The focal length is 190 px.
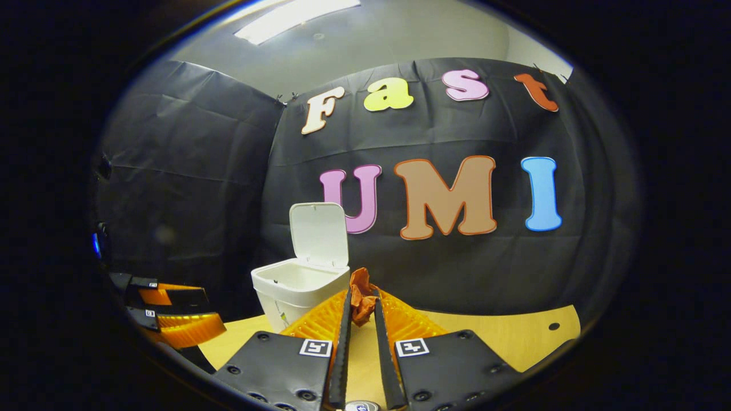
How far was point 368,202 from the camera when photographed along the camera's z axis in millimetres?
694

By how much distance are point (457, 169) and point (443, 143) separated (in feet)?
0.38

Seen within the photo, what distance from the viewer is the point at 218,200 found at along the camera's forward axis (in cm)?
73.9

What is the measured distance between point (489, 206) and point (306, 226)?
0.54 metres

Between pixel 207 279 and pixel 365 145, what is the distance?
101.8cm

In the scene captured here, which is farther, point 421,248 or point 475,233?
point 421,248

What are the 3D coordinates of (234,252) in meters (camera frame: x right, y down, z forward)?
(-0.658, 0.169, 0.811)

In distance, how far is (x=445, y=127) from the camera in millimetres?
535

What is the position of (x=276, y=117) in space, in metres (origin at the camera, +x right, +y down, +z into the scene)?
(-0.584, -0.833, 1.012)

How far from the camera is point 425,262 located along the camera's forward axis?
594 mm

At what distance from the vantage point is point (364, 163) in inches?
27.47

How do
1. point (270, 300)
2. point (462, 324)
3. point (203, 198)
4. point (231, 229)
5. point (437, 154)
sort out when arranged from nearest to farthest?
point (270, 300)
point (462, 324)
point (437, 154)
point (203, 198)
point (231, 229)

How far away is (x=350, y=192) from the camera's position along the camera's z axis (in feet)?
2.41

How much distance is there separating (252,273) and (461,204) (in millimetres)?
621

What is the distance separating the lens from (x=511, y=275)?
0.43 m

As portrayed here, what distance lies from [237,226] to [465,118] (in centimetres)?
116.3

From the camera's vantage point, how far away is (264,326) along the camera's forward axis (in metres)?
0.46

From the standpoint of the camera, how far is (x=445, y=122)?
534 mm

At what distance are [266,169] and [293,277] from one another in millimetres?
845

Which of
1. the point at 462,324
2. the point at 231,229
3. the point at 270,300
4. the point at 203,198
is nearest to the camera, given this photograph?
the point at 270,300

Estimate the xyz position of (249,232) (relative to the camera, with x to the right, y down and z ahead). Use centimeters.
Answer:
(-60.9, 5.3, 90.2)

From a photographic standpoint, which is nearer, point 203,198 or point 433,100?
point 433,100
